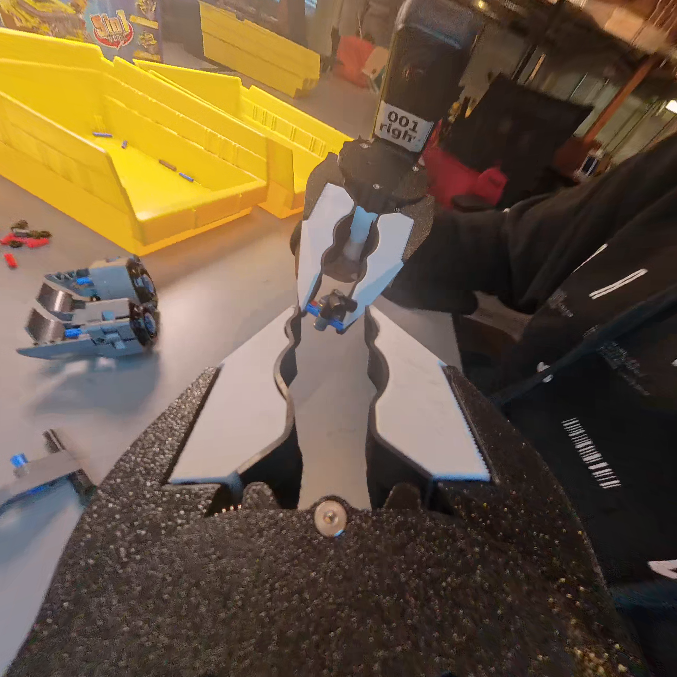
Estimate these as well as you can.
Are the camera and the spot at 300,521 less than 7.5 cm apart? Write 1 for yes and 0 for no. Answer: 1
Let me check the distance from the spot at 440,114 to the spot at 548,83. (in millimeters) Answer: 6508 mm.
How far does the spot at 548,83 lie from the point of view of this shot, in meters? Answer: 4.396 m.
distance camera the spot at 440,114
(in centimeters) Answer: 18.8 cm.
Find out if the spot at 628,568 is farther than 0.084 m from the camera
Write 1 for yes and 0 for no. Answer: 1
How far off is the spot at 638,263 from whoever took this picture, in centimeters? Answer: 21.3 cm.
